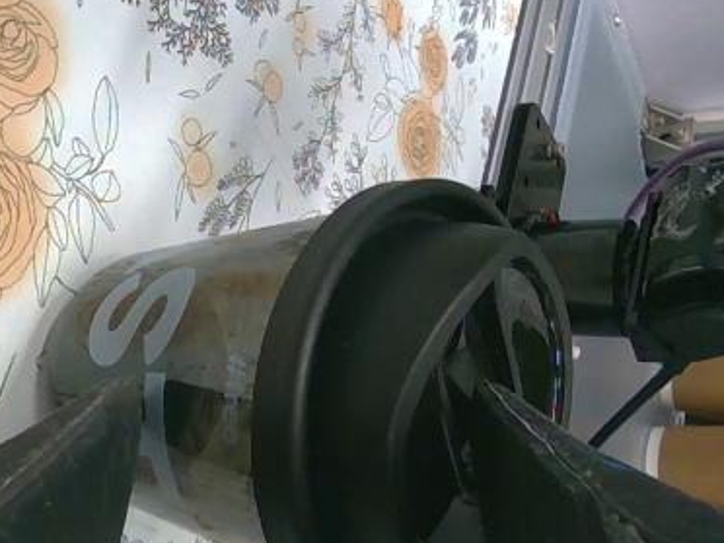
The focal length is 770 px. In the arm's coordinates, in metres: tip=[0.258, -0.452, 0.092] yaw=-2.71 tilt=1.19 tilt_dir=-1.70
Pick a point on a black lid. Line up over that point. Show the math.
Black lid: pixel (372, 532)
Going straight down, the gripper lands at: (300, 399)
Offset right in the picture ≈ -0.014 m, ignoring height (the point only appears right of the landing spot because of the viewpoint)
Offset up in the picture ≈ -0.019 m
Picture right, in the arm's axes = (cos(yaw), sin(yaw)) = (cos(-2.71), sin(-2.71)) = (-0.908, -0.418)
Picture up, in the arm's axes = (-sin(yaw), cos(yaw)) = (0.418, -0.908)
Move = offset right × picture right + offset up × picture up = -0.014 × (-0.908, -0.418) + (-0.019) × (0.418, -0.908) = (0.005, 0.023) m
Goal = tip + move = (0.258, -0.452) + (0.005, 0.023) = (0.263, -0.429) m
Distance to move = √(0.005² + 0.023²) = 0.024 m
Lined up before the move (within 0.02 m)? 0.024 ≥ 0.02, so no
